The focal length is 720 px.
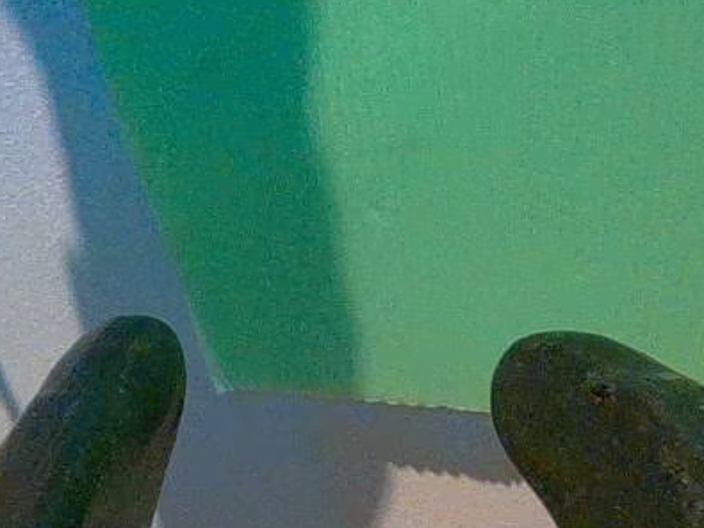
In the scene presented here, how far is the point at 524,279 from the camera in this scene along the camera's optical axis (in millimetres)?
179

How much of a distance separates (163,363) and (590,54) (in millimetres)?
107

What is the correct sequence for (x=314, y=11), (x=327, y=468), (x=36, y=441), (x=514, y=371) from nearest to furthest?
(x=36, y=441)
(x=514, y=371)
(x=314, y=11)
(x=327, y=468)

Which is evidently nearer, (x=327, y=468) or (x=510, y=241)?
(x=510, y=241)

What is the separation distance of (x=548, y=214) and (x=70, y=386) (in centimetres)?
12.2

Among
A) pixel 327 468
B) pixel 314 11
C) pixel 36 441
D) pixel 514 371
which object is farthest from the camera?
pixel 327 468

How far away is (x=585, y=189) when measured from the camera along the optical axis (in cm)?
16.3

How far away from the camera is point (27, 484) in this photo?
0.200 feet

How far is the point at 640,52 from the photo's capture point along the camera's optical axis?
148mm

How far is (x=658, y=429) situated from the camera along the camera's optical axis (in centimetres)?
7.2

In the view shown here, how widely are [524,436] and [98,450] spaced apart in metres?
0.056

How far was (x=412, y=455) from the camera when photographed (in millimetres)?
244

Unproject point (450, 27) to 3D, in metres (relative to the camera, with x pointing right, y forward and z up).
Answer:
(0.020, 0.155, 0.049)

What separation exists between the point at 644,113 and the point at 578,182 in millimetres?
19

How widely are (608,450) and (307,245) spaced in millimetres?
124

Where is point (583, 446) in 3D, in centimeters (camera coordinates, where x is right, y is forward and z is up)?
(2.6, 8.2, -2.0)

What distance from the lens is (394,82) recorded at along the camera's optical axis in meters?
0.164

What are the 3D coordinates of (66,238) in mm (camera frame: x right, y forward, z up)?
(-98, 242, 9)

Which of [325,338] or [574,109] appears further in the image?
[325,338]

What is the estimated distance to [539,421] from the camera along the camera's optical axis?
92 millimetres

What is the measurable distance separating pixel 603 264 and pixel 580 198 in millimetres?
17

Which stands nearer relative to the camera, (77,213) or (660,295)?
(660,295)

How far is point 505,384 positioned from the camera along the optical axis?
101 mm
